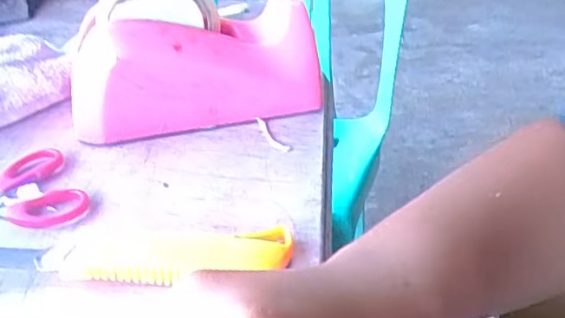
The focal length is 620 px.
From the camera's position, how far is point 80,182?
42.8 centimetres

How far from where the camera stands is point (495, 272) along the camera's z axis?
24.1cm

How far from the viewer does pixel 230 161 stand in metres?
0.449

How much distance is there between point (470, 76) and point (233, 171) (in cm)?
181.6

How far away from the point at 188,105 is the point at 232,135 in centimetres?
4.2

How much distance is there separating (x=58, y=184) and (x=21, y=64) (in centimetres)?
13.7

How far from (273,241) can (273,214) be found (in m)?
0.033

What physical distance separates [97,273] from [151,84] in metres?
0.158

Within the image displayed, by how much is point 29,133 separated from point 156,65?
12.9 centimetres

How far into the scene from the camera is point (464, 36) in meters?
2.371

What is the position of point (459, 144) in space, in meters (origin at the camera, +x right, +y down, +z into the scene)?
(0.495, -0.042, 1.731)

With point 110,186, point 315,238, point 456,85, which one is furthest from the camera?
point 456,85

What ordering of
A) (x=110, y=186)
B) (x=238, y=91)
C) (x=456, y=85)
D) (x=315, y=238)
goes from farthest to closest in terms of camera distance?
1. (x=456, y=85)
2. (x=238, y=91)
3. (x=110, y=186)
4. (x=315, y=238)

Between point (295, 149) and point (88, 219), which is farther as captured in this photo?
point (295, 149)

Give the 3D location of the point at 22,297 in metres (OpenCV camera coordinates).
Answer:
(-0.148, 0.079, 0.348)

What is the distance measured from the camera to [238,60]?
46.0 cm

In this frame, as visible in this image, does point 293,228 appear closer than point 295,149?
Yes

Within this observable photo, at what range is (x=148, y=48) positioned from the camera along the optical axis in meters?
0.431

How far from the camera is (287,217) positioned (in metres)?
0.396

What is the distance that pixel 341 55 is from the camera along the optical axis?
6.756 feet

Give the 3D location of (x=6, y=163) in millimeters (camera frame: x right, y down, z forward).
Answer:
(-208, 3, 459)

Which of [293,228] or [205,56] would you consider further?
[205,56]

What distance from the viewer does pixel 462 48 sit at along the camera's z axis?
90.36 inches
